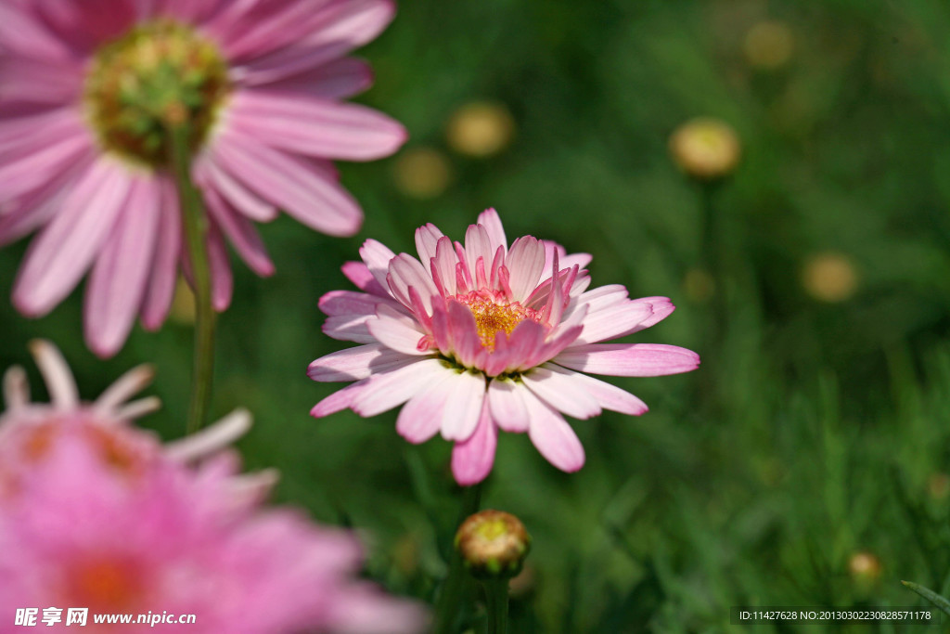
Measured in 3D, the distance from the flower bud at <493, 544> to pixel <284, 526> is 45 millimetres.
The distance separating the flower disc florets at <155, 89> and the pink petal at <121, 270> is roughly 22 millimetres.
The estimated depth of the flower disc florets at <155, 89> from the camera is 153 millimetres.
